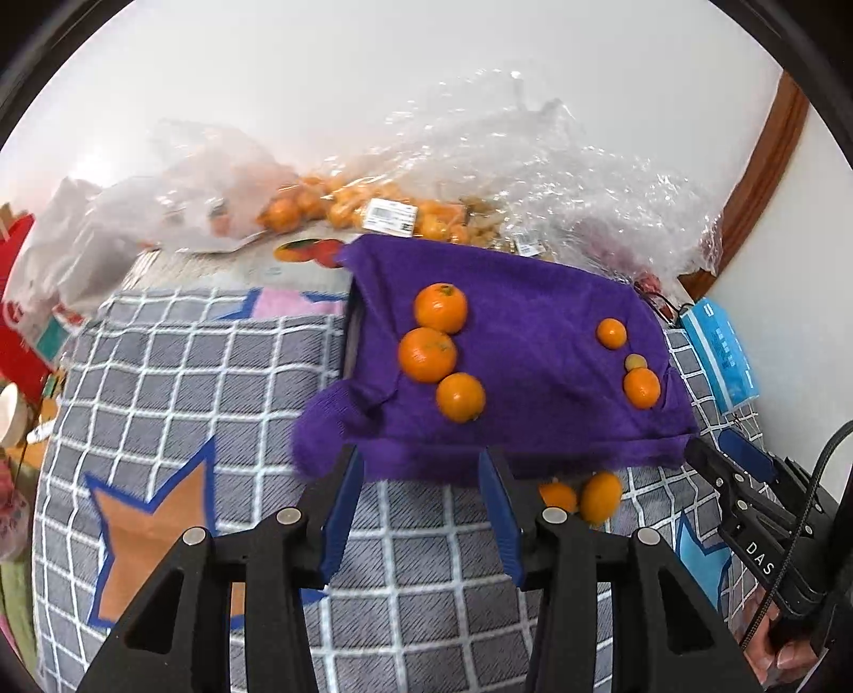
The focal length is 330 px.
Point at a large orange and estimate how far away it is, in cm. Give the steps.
Position in the image: (425, 352)
Edges: (398, 355), (456, 355)
Size in the image = 456 - 398 = 58 px
Physical size: about 4.1 cm
Depth = focal length * physical size / size in the image = 330 * 4.1 / 58 = 23.3 cm
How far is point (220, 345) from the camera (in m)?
0.232
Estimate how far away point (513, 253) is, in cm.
33.8
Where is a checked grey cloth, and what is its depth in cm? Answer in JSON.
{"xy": [421, 610], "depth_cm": 15.9}
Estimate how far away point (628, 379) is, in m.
0.269
